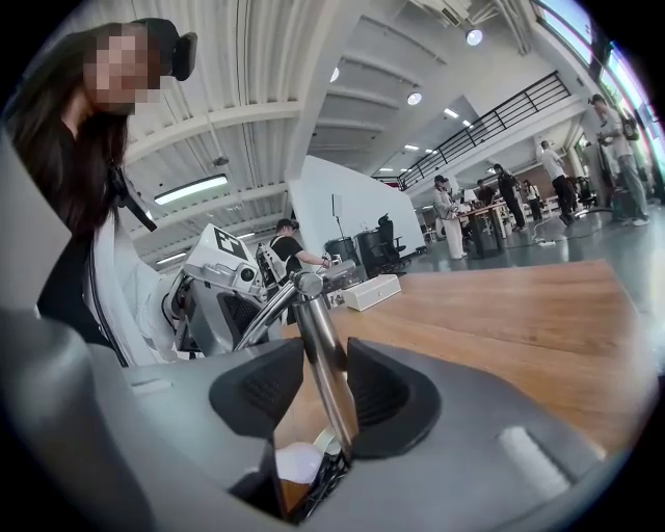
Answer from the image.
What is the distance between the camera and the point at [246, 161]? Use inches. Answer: 85.0
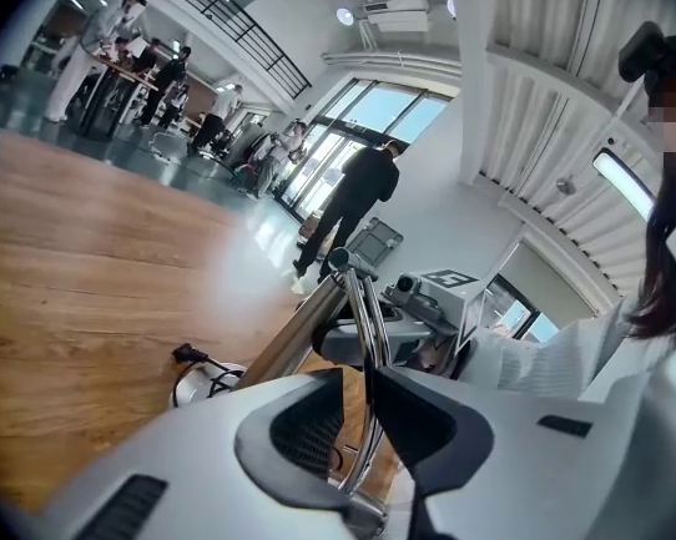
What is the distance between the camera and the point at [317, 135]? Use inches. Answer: 180.1
